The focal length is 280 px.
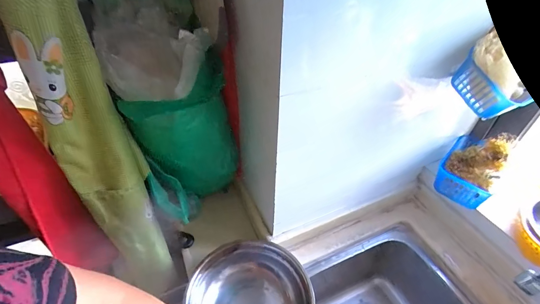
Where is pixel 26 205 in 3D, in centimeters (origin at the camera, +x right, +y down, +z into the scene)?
(-39.2, 8.6, 45.7)

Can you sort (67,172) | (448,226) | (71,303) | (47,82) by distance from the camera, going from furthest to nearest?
(448,226)
(67,172)
(47,82)
(71,303)

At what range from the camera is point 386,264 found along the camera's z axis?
2.510ft

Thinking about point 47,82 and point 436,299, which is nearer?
point 47,82

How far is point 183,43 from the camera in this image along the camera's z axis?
18.45 inches

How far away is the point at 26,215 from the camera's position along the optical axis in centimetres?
46.7

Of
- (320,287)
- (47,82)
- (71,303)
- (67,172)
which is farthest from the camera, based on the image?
(320,287)

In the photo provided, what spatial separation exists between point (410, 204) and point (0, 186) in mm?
841

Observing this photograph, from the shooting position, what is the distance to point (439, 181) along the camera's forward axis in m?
0.638

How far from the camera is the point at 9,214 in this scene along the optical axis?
503mm

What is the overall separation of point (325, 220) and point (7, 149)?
569 millimetres

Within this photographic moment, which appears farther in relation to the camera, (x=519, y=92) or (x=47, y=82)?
(x=519, y=92)

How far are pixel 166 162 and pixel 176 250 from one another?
8.01 inches

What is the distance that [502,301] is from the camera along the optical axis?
569 millimetres

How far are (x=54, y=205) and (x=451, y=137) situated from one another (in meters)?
0.845

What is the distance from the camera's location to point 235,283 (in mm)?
574

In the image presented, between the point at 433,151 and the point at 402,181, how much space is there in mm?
107

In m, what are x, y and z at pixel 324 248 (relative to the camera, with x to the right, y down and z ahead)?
(0.122, 0.216, 0.637)

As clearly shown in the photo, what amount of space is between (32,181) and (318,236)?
1.792 feet

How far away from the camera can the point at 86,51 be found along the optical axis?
38.2cm

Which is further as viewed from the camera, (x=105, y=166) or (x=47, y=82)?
(x=105, y=166)

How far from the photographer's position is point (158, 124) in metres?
0.430

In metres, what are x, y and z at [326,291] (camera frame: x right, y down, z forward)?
(0.150, 0.373, 0.757)
